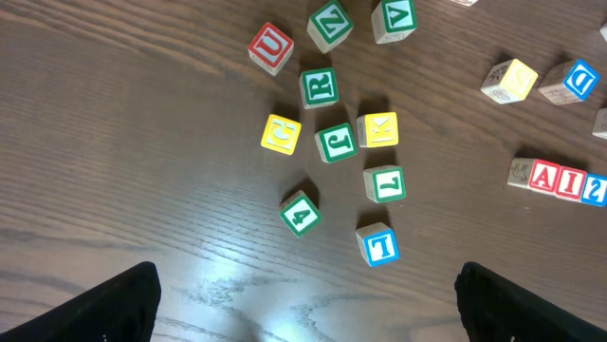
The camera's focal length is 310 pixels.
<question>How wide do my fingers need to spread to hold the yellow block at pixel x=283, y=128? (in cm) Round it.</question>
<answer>about 3 cm</answer>
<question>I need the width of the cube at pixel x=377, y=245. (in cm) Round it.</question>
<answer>about 4 cm</answer>
